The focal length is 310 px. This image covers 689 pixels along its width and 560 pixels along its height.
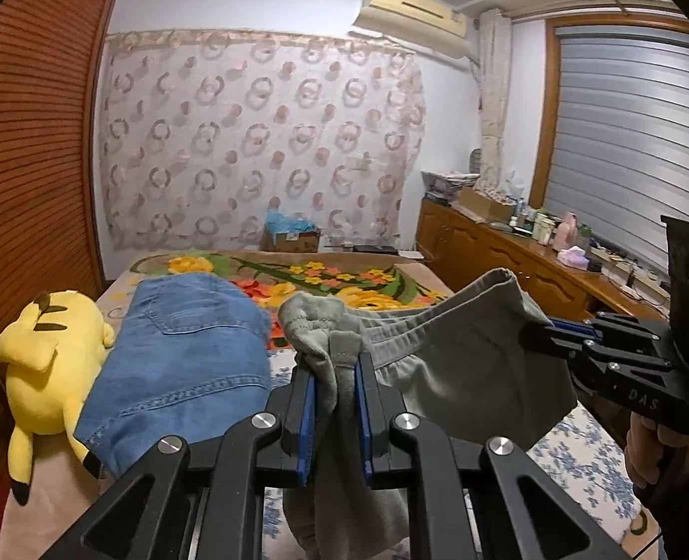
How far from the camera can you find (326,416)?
0.102 m

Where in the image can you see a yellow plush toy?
[49, 351]

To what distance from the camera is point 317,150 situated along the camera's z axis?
6.237 feet

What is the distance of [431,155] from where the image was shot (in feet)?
7.013

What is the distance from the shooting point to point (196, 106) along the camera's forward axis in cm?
153.2

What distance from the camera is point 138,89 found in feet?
4.383

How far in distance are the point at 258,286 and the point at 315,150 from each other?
1.160 m

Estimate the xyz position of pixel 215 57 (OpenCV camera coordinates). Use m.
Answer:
(-0.786, -1.392, 1.428)

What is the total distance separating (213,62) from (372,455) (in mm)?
2122

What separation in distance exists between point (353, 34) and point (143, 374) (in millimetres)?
2238

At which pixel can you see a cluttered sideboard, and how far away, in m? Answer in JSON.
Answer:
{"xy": [517, 251], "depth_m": 1.467}

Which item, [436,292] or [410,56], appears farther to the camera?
[410,56]

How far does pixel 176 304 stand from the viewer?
312mm

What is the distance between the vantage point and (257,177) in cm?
185.6

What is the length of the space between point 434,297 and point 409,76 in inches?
64.09

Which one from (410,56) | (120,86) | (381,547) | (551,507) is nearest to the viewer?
(551,507)

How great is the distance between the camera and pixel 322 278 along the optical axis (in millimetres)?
1285

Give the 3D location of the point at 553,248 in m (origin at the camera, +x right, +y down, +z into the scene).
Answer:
(1.229, -0.193, 1.514)

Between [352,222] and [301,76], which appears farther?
[352,222]
